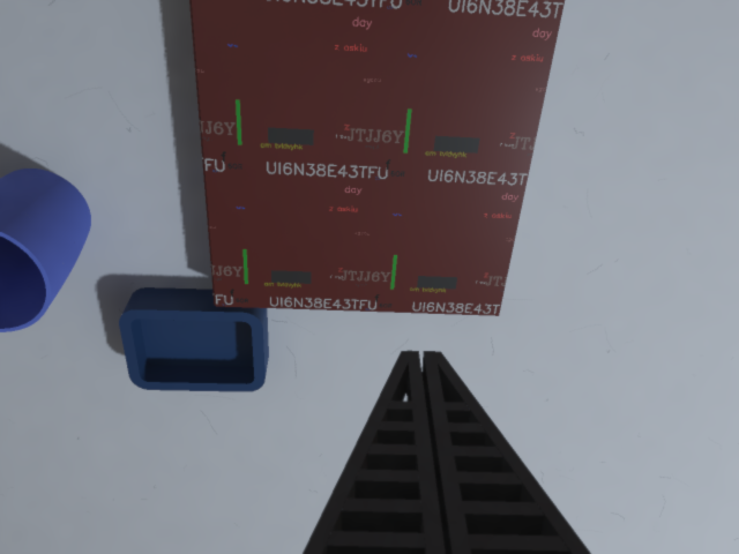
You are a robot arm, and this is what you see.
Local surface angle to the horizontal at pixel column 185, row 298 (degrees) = 90
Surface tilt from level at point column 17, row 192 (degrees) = 87
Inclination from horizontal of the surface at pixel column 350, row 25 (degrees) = 0
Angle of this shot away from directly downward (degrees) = 33
